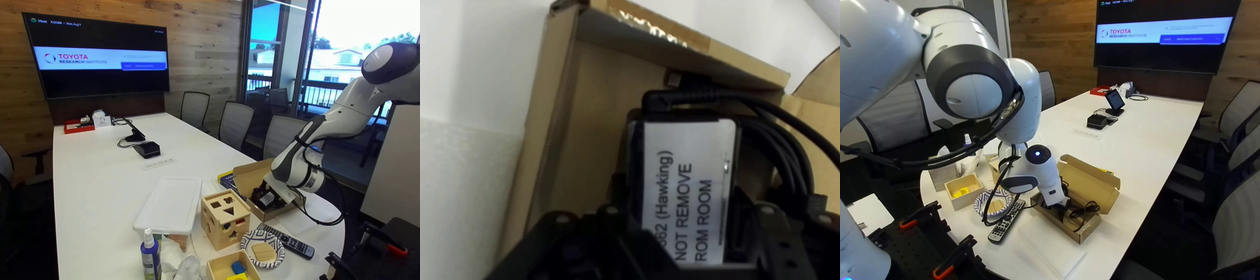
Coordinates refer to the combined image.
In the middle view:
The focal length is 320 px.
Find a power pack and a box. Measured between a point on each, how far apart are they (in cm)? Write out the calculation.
Power pack: at (685, 183), depth: about 14.5 cm
Box: at (541, 117), depth: about 13.9 cm
Gap in the image plane: about 7.0 cm
Depth gap = 14.5 - 13.9 = 0.6 cm
Total distance = sqrt(gap in the image plane^2 + depth gap^2) = sqrt(7.0^2 + 0.6^2) = 7.0 cm
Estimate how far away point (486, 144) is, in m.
0.153
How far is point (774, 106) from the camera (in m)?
0.167
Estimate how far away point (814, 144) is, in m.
0.179
